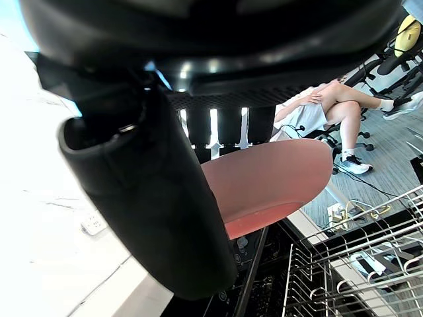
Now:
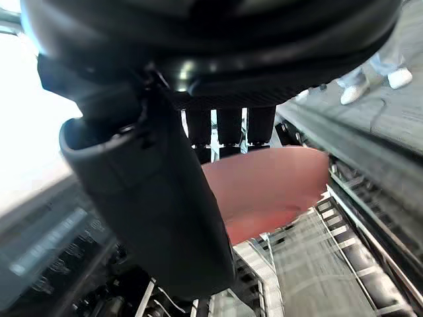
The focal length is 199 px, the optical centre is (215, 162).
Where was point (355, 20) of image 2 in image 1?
on the gripper
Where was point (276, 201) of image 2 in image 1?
moved
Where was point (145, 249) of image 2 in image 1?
on the gripper
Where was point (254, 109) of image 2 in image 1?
on the gripper
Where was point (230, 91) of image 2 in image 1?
on the gripper
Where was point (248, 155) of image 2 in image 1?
moved
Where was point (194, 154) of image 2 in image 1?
on the gripper
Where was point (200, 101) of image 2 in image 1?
on the gripper
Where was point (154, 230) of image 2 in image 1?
on the gripper
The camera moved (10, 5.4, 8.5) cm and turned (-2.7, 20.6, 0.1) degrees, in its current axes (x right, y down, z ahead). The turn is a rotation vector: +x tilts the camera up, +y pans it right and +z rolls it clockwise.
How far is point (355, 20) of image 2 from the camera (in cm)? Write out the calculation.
Same point in image 1: it moves with the camera, so can't triangulate
Depth ≈ 4.3 cm
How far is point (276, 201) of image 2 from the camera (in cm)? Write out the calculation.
Same point in image 1: it moved, so can't triangulate
Depth ≈ 11.2 cm
